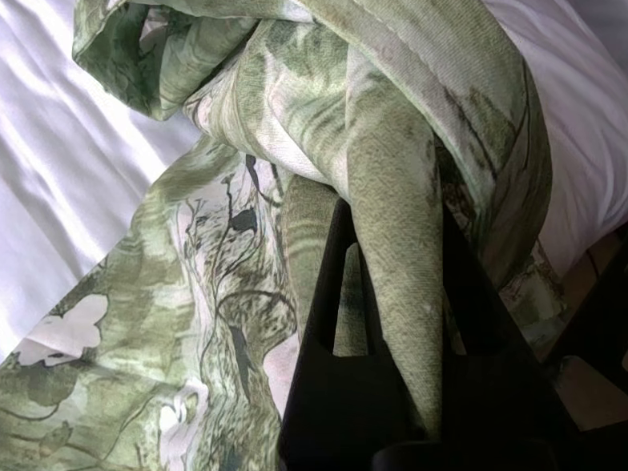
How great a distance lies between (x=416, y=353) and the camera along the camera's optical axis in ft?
0.236

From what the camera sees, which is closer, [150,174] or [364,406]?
[364,406]

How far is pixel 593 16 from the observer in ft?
3.302

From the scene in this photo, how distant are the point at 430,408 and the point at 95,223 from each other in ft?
0.975

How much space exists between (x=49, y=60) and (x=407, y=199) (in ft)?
1.153

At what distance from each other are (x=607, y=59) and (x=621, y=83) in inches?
1.28

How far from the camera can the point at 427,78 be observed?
0.083 metres

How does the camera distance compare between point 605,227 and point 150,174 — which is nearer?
point 150,174

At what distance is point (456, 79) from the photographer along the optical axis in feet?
0.282

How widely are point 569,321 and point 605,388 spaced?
63 mm

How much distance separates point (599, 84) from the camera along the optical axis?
1.760 feet

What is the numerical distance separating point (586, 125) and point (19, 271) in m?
0.506

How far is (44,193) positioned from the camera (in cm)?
32.4

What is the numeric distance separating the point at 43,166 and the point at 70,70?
7.2 cm

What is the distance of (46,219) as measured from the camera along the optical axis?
0.319m

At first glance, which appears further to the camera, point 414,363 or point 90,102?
point 90,102

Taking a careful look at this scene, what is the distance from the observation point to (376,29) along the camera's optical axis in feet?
0.285

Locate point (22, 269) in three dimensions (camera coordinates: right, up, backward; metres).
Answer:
(-0.166, -0.019, -0.305)

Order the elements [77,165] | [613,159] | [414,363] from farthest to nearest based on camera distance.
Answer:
[613,159] → [77,165] → [414,363]

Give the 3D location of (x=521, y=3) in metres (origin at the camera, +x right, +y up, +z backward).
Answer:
(0.210, 0.234, -0.508)

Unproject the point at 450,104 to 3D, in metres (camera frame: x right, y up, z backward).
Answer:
(0.022, 0.022, -0.084)

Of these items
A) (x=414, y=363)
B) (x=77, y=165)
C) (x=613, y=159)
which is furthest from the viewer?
(x=613, y=159)

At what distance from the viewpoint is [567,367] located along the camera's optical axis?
39.7cm
